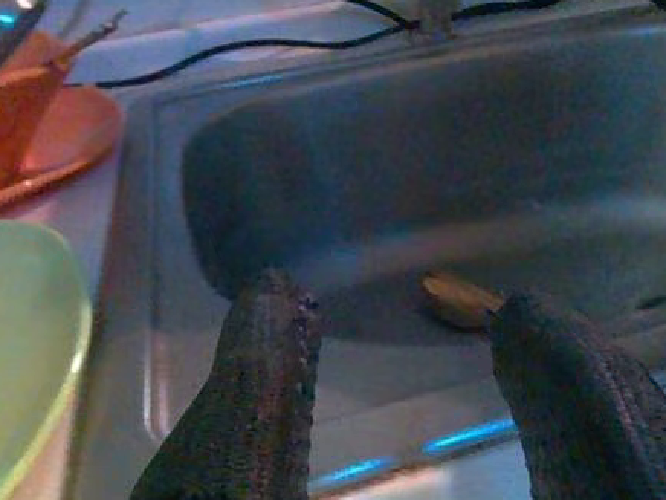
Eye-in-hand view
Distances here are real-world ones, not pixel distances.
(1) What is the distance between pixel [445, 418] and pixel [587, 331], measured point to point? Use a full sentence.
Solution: The Euclidean distance from pixel [445, 418] to pixel [587, 331] measures 3.5 in.
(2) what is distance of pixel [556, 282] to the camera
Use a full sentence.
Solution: The camera depth at pixel [556, 282] is 20.0 in.
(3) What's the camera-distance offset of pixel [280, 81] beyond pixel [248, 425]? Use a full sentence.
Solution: The depth of pixel [280, 81] exceeds that of pixel [248, 425] by 16.2 in.
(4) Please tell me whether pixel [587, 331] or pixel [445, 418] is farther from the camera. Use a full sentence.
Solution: Of pixel [587, 331] and pixel [445, 418], the camera is farther from pixel [445, 418].
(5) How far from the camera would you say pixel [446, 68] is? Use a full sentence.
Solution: Looking through the camera, pixel [446, 68] is about 19.6 in away.
